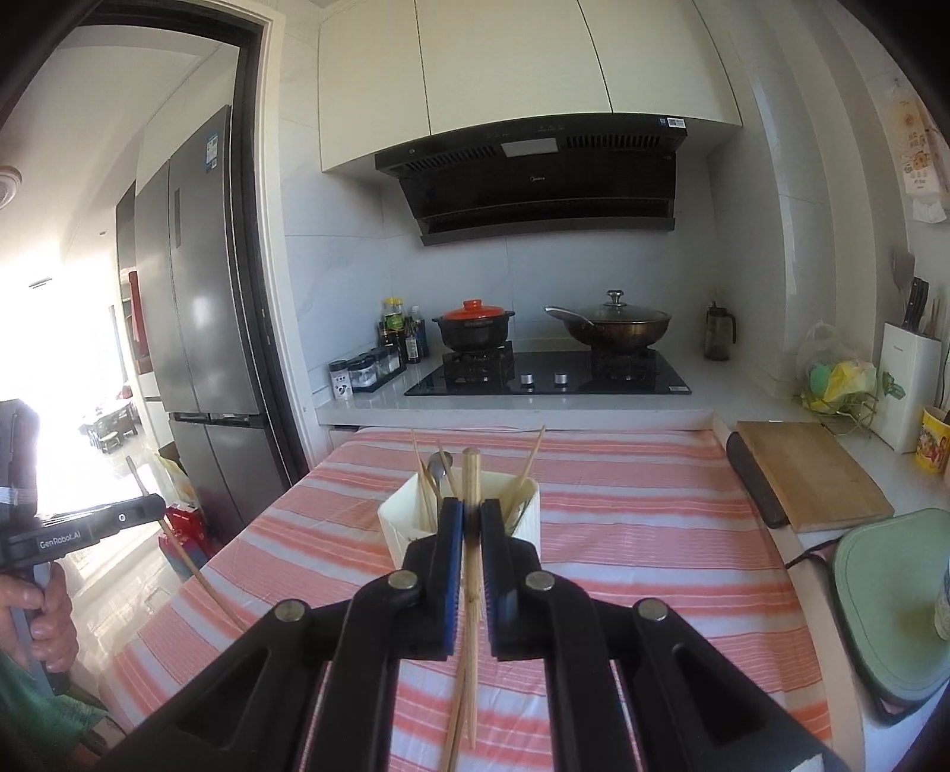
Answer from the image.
Query: In this image, is the red-lidded pot seen at x=473, y=325 narrower than 160 mm? Answer yes or no.
Result: no
Query: Estimate the camera's range to the black range hood seen at x=534, y=177. Measure in millimetres.
Result: 943 mm
Query: Which is more close to camera, the red-lidded pot seen at x=473, y=325 or the lidded wok seen at x=614, y=323?
Result: the lidded wok
Query: What's the length of the vector from the red-lidded pot seen at x=473, y=325 to the lidded wok seen at x=614, y=323 (millimetres)?
Result: 391 mm
